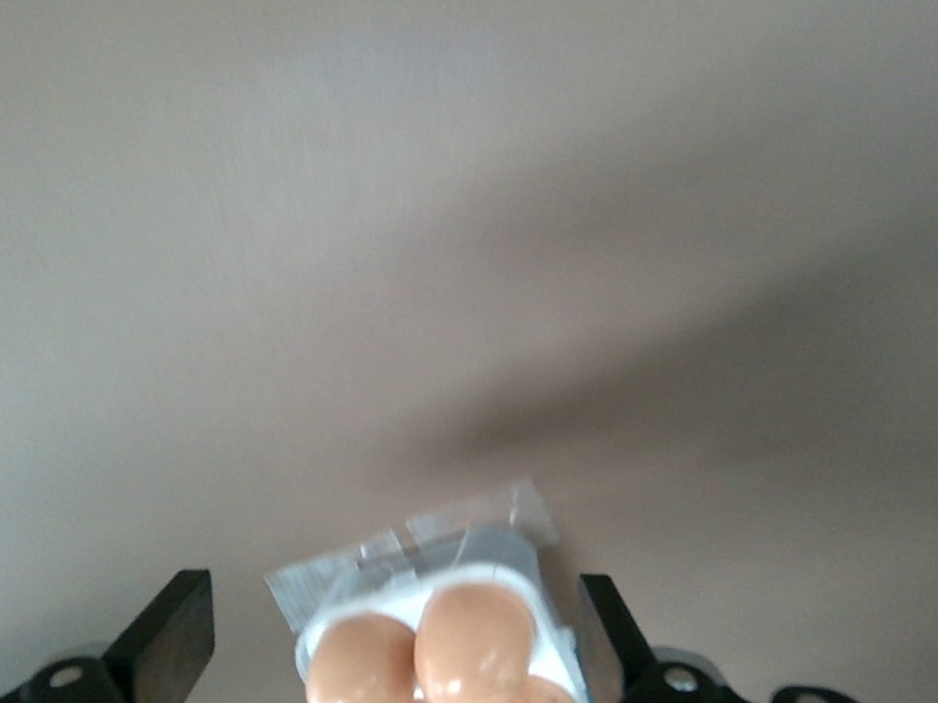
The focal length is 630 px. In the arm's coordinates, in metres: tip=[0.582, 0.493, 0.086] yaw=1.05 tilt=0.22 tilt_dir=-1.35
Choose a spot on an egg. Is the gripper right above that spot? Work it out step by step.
Egg: at (475, 636)
Where the gripper would land: (449, 451)
Gap right in the image ≈ 0.016 m
Gap up in the image ≈ -0.050 m
Image right, in the arm's axes = (cos(yaw), sin(yaw)) = (cos(1.05), sin(1.05)) = (0.498, 0.867)
Image up, in the arm's axes = (-sin(yaw), cos(yaw)) = (-0.867, 0.498)
Move = gap right · image right + gap up · image up = 0.016 · (0.498, 0.867) + (-0.050) · (-0.867, 0.498) = (0.051, -0.011) m
Goal = tip + move = (0.582, 0.493) + (0.051, -0.011) = (0.633, 0.482) m
Distance to move = √(0.051² + (-0.011)²) = 0.052 m
Lined up (within 0.02 m)? 0.052 ≥ 0.02, so no
